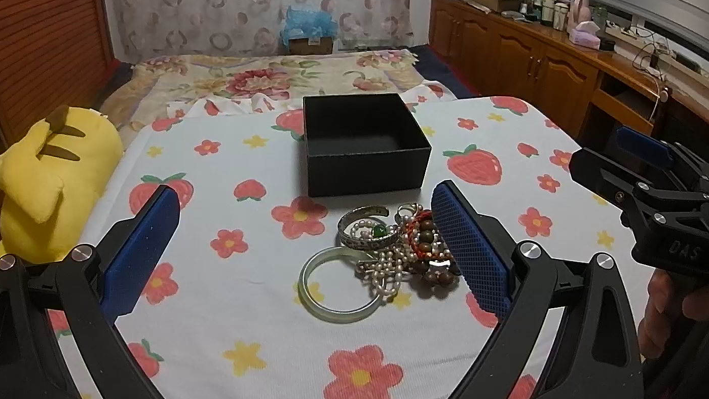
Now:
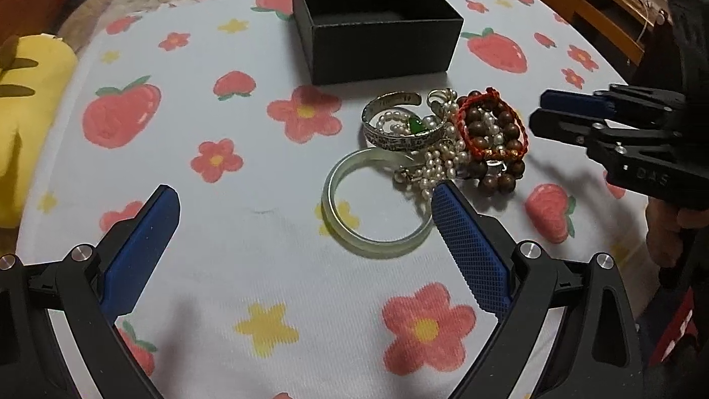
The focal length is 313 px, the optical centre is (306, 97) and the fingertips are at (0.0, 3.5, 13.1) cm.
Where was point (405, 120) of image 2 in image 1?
[373, 227]
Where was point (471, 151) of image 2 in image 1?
[416, 254]
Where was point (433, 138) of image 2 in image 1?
[386, 242]
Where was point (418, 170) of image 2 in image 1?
[372, 264]
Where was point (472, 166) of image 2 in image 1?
[417, 264]
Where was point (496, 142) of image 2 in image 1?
[438, 248]
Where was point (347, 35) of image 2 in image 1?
[334, 162]
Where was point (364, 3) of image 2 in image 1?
[363, 128]
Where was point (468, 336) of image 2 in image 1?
[394, 387]
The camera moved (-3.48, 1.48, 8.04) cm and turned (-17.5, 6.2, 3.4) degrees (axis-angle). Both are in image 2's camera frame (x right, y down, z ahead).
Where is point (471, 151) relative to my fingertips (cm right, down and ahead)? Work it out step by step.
Match in image 1: (416, 254)
Lens distortion: noticeable, but triangulation still works here
With the camera's turn undone = (416, 254) rotated by (17.5, -6.2, -3.4) degrees = (376, 140)
Parallax in x = 376 - 471 = -95 px
Pixels from centre = 376 - 306 = 70 px
Depth = (focal length * move right - pixels from centre * move ahead) / parallax = (313 * (-3.48) - 70 * 8.04) / (-95) = (-1089.24 - 562.8) / (-95) = -1652.04 / (-95) = 17.4 cm
Right of the camera ≈ 10.3 cm
Down from the camera ≈ 3.4 cm
From the fingertips = (right, down, depth) - fingertips = (10.3, 3.4, 17.4) - (0.0, 3.5, 13.1) = (10.3, -0.1, 4.3) cm
Between the fingers? no
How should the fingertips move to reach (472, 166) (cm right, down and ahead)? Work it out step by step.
Match in image 1: (417, 264)
Lens distortion: noticeable, but triangulation still works here
With the camera's turn undone = (417, 264) rotated by (17.5, -6.2, -3.4) degrees = (377, 148)
Parallax in x = 377 - 472 = -95 px
Pixels from centre = 377 - 306 = 71 px
Depth = (focal length * move right - pixels from centre * move ahead) / parallax = (313 * (-3.48) - 71 * 8.04) / (-95) = (-1089.24 - 570.84) / (-95) = -1660.08 / (-95) = 17.5 cm
Right of the camera ≈ 10.5 cm
Down from the camera ≈ 4.3 cm
From the fingertips = (right, down, depth) - fingertips = (10.5, 4.3, 17.5) - (0.0, 3.5, 13.1) = (10.5, 0.8, 4.4) cm
Between the fingers? no
